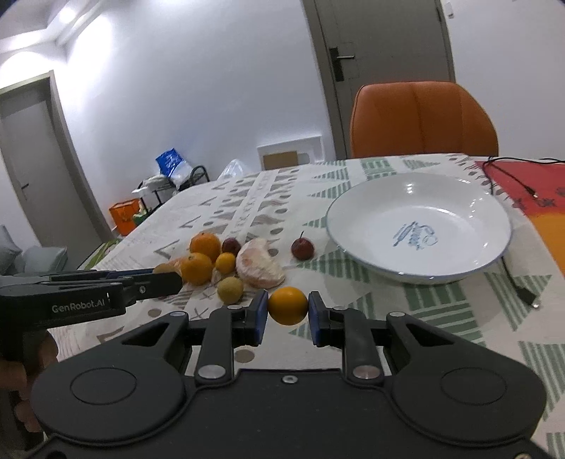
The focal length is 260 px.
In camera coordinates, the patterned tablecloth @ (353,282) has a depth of 0.24 meters.
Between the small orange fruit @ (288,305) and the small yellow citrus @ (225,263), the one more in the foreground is the small orange fruit.
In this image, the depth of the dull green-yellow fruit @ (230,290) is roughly 0.25 meters.
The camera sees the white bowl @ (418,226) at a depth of 0.29 meters.
